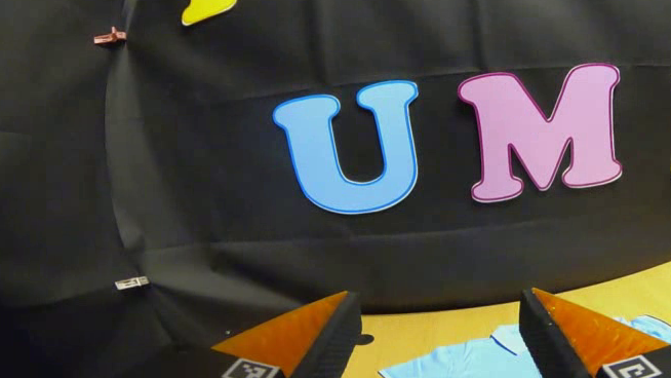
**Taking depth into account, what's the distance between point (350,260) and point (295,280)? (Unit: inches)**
6.6

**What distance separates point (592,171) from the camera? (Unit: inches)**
21.3

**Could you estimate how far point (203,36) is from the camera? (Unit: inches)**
28.4

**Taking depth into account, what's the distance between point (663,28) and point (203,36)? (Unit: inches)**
45.2

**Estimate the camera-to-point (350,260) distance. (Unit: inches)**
30.4

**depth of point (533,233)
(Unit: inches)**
24.9

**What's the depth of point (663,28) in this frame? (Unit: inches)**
14.7

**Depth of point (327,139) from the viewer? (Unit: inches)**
27.0

